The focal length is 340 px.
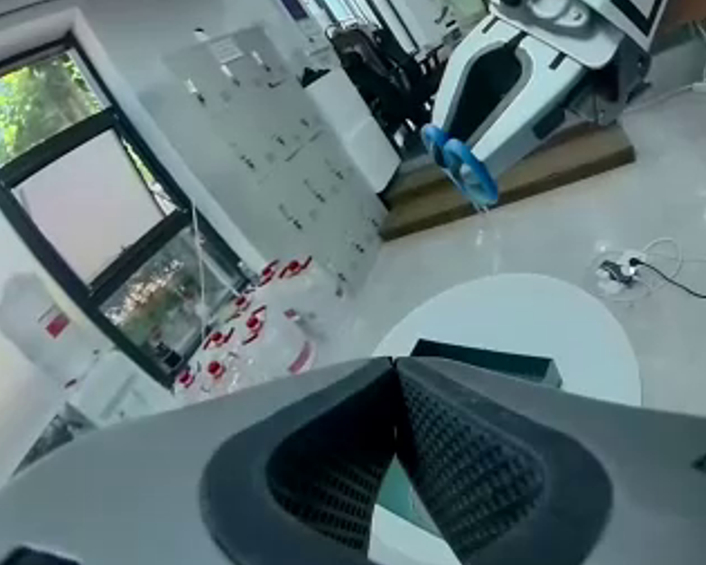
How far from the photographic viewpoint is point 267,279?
2.38 m

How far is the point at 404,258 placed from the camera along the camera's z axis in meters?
2.56

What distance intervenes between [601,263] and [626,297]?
22.4 cm

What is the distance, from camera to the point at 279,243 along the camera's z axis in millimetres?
2380

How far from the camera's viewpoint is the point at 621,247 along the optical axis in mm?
1353

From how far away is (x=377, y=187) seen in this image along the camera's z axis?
3.00 m

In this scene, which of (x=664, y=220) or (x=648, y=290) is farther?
(x=664, y=220)

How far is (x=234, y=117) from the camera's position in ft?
6.55

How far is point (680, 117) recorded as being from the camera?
151.1 cm

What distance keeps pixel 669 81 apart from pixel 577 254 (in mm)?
1861

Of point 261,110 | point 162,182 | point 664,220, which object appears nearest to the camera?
point 664,220

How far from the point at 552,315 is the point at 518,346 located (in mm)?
87

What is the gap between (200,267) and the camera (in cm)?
266.3

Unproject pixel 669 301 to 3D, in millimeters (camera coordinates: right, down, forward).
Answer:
(1239, 154, 1048)

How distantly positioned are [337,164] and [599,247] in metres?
2.03

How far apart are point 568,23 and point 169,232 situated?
2.81 metres

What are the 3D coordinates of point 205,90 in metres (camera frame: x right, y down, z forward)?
(-0.974, -1.154, 1.837)

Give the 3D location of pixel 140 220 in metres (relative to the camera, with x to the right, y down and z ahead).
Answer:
(-1.623, -0.394, 2.368)

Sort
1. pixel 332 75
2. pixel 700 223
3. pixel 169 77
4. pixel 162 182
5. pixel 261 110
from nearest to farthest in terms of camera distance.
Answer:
pixel 700 223 < pixel 169 77 < pixel 261 110 < pixel 162 182 < pixel 332 75

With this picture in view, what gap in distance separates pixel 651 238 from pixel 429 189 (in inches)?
73.50

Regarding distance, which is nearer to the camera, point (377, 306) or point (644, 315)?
point (644, 315)

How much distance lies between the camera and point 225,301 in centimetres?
274.8
